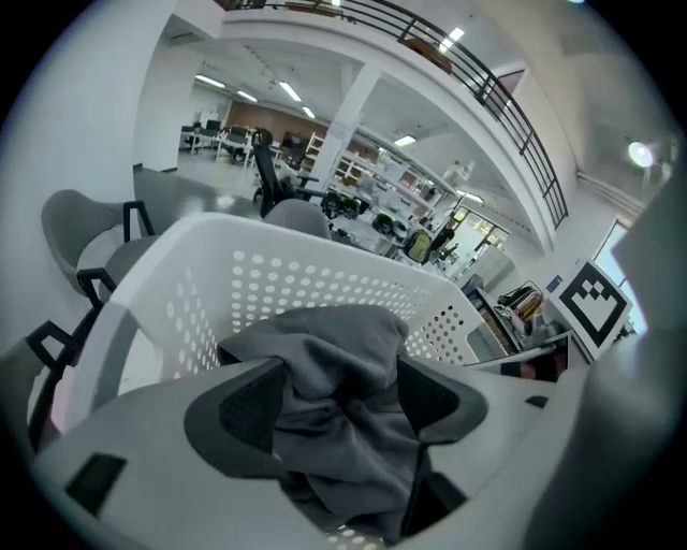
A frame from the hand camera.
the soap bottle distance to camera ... Can't see any soap bottle.
